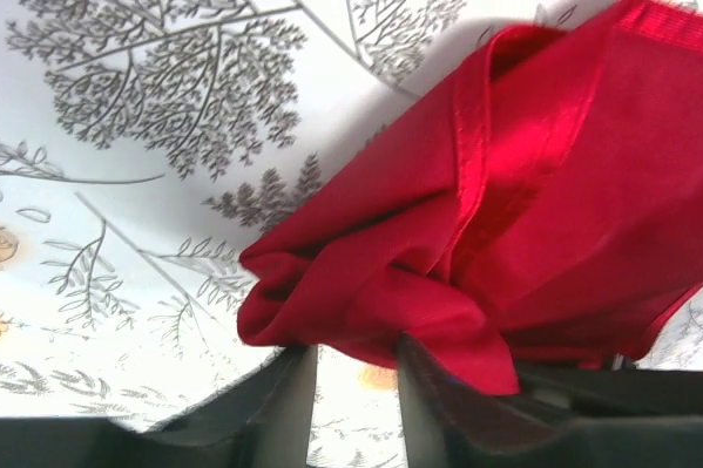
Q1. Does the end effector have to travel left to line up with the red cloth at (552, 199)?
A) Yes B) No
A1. B

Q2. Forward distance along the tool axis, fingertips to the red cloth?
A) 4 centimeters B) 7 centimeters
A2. A

